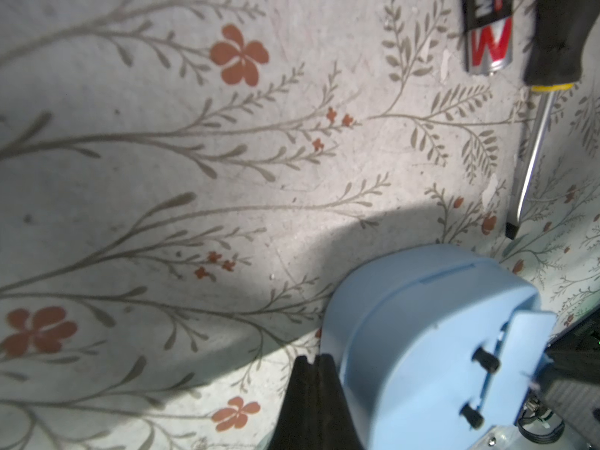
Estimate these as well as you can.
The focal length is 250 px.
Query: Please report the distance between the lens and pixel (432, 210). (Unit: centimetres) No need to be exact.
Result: Around 11 cm.
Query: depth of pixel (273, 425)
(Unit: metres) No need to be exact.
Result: Looks like 0.12 m.
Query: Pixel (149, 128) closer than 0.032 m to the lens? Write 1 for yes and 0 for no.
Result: 0
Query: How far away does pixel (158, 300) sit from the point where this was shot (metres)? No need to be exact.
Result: Depth: 0.08 m.
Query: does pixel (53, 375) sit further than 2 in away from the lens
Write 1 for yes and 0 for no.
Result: 1
